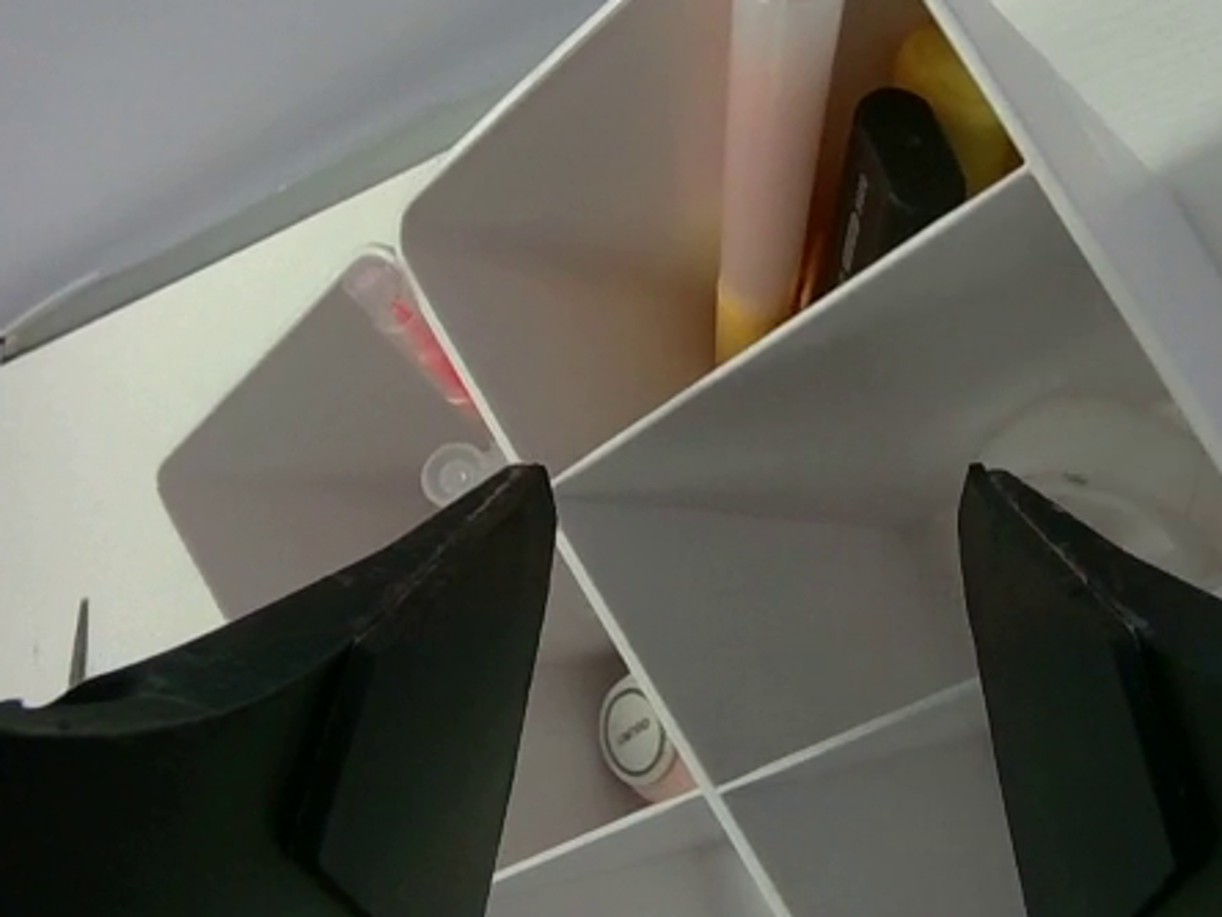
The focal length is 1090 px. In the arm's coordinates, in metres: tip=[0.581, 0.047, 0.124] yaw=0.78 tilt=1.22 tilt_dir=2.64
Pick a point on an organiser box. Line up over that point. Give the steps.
Organiser box: at (582, 273)
Where the gripper would land: (1081, 541)
Gap right in the image: about -0.050 m
Gap up in the image: about 0.045 m
Image right, in the arm's axes = (cos(yaw), sin(yaw)) = (cos(0.78), sin(0.78)) = (0.711, 0.703)
Image up, in the arm's axes = (-sin(yaw), cos(yaw)) = (-0.703, 0.711)
Move = gap right * image right + gap up * image up = -0.050 * (0.711, 0.703) + 0.045 * (-0.703, 0.711) = (-0.067, -0.003) m
Goal = tip + move = (0.581, 0.047) + (-0.067, -0.003) = (0.514, 0.044) m
Length of the move = sqrt((-0.067)^2 + (-0.003)^2) = 0.067 m
Lined up to begin with (within 0.02 m)? 0.067 >= 0.02, so no
